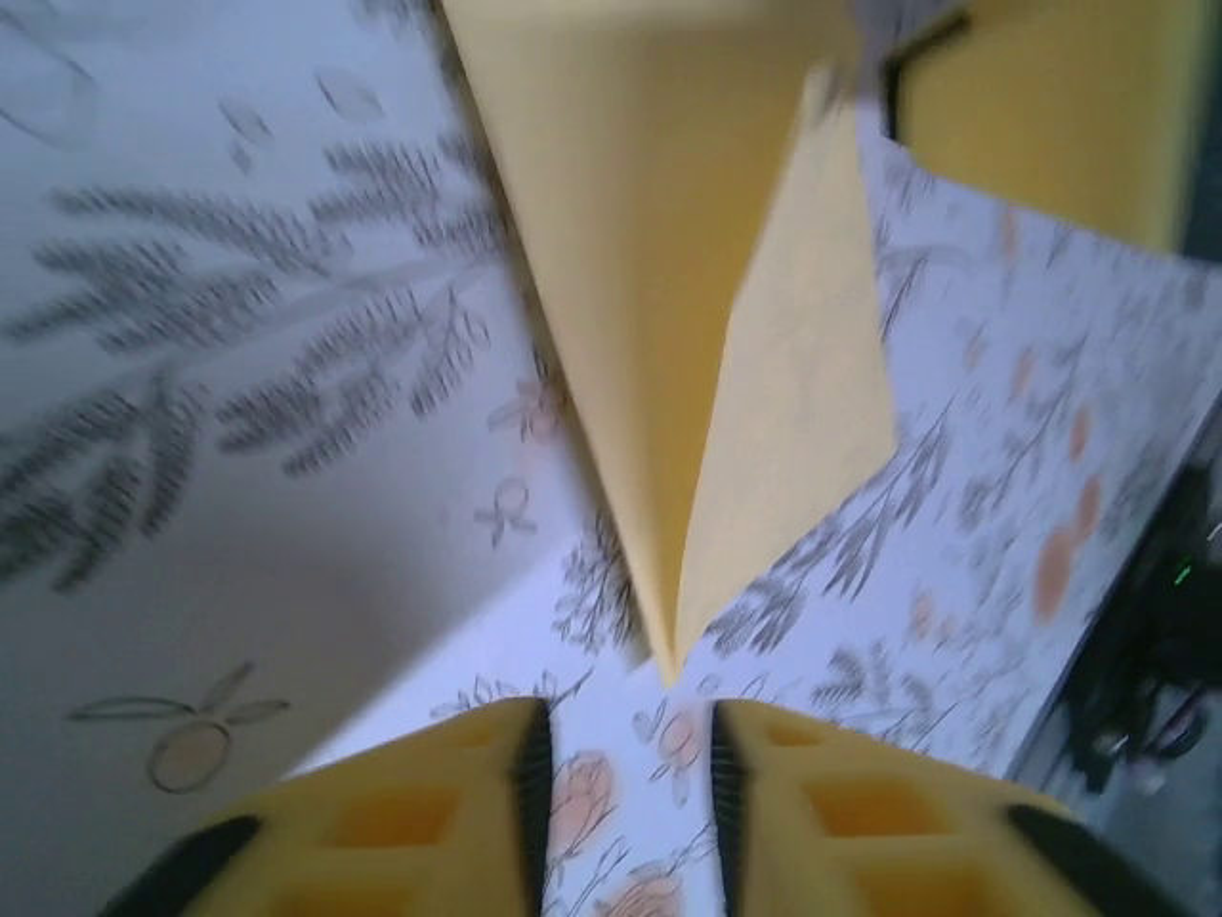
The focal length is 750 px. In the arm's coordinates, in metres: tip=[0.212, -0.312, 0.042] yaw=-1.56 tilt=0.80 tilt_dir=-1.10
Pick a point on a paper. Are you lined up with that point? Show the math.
Paper: at (711, 306)
Going straight down, the gripper lands at: (500, 664)
Offset right in the image: about 0.047 m
Offset up in the image: about 0.056 m
Image right, in the arm's axes = (cos(yaw), sin(yaw)) = (cos(-1.56), sin(-1.56)) = (0.011, -1.000)
Image up, in the arm's axes = (-sin(yaw), cos(yaw)) = (1.000, 0.011)
Move = offset right * image right + offset up * image up = 0.047 * (0.011, -1.000) + 0.056 * (1.000, 0.011) = (0.057, -0.046) m
Goal = tip + move = (0.212, -0.312) + (0.057, -0.046) = (0.269, -0.358) m
Distance to move = sqrt(0.057^2 + (-0.046)^2) = 0.073 m
Lined up (within 0.02 m)? 0.073 >= 0.02, so no
